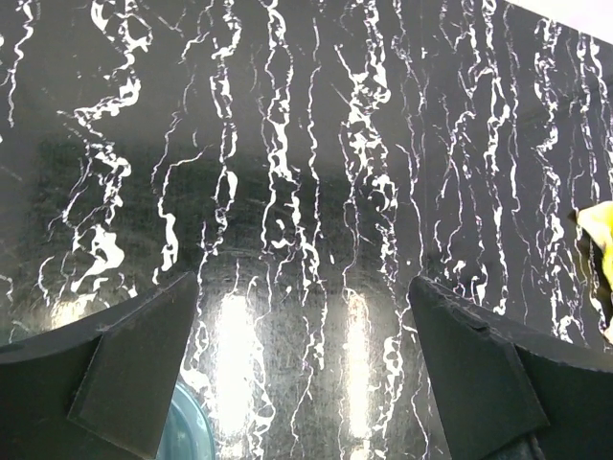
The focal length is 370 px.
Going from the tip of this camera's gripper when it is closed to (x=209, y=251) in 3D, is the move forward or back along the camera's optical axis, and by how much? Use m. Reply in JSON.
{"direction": "forward", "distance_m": 0.211}

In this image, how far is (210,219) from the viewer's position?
36.3 centimetres

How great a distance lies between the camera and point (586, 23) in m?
0.627

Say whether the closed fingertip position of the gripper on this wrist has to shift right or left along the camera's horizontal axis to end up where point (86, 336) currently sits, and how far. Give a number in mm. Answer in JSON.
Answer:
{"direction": "left", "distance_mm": 46}

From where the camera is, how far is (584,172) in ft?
1.989

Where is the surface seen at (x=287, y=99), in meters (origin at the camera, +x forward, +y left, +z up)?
(0.410, 0.022, 0.148)

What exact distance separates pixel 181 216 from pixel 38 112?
0.146 m

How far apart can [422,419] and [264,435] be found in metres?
0.192

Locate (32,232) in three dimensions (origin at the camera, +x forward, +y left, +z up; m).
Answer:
(0.305, 0.228, 0.001)

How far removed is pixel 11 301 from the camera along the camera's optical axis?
0.968ft

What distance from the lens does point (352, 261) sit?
42.0 centimetres

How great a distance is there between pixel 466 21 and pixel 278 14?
295 mm

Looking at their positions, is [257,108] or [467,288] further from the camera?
[467,288]

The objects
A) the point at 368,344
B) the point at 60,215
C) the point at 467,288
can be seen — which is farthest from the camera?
the point at 467,288

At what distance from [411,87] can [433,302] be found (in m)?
0.424

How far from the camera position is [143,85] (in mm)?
352

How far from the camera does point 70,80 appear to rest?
0.328 meters

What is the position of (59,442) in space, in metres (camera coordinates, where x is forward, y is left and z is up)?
(0.070, 0.047, -0.040)

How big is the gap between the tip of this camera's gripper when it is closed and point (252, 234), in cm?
23.6

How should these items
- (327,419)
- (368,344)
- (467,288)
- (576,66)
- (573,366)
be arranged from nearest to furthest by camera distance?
1. (573,366)
2. (327,419)
3. (368,344)
4. (467,288)
5. (576,66)

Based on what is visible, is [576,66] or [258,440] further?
[576,66]

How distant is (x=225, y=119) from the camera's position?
380 millimetres

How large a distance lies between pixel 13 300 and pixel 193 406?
0.562 feet

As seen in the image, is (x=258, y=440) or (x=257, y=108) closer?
(x=258, y=440)

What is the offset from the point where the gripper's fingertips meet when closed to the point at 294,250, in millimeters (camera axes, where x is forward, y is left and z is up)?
(245, 12, 1)

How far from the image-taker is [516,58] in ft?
1.869

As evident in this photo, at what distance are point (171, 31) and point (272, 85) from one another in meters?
0.111
